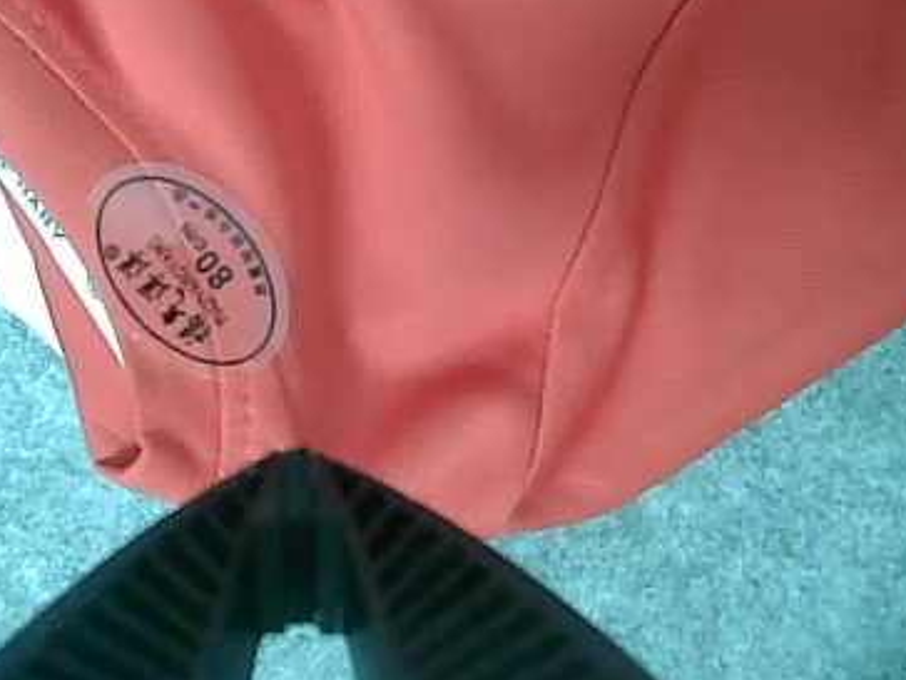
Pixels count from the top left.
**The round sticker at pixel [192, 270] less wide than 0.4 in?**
no

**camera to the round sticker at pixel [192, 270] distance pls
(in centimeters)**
17.3 cm

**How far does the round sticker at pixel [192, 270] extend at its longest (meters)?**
0.036 m

